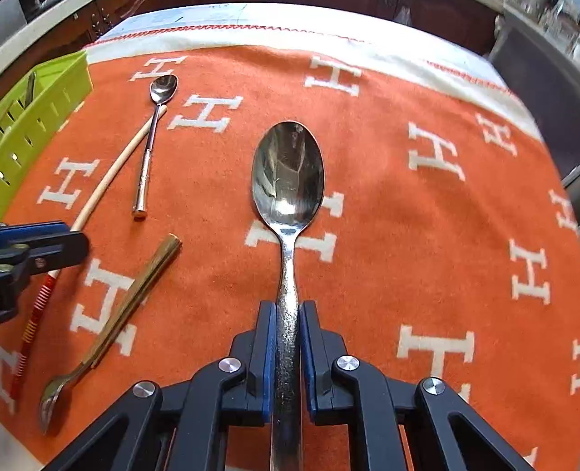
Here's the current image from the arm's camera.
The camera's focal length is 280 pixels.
depth order the chopstick at (109,176) vs the point at (404,126) - farther: the point at (404,126)
the wooden-handled spoon at (136,294) depth estimate: 13 cm
camera range to the point at (473,244): 15 cm
the large steel spoon at (289,171) distance from viewpoint: 15 cm
